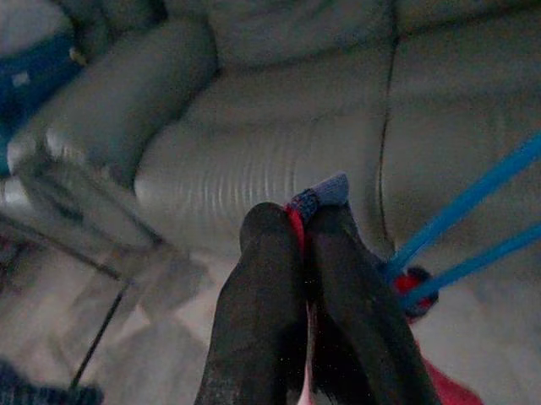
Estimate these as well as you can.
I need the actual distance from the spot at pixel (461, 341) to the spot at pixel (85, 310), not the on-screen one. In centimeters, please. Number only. 100.9
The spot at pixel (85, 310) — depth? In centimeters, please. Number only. 102.4
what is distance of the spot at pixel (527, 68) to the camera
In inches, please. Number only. 20.5
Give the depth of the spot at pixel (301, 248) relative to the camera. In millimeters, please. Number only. 74
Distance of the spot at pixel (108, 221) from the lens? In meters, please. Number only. 0.969
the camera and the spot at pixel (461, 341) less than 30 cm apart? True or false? False.
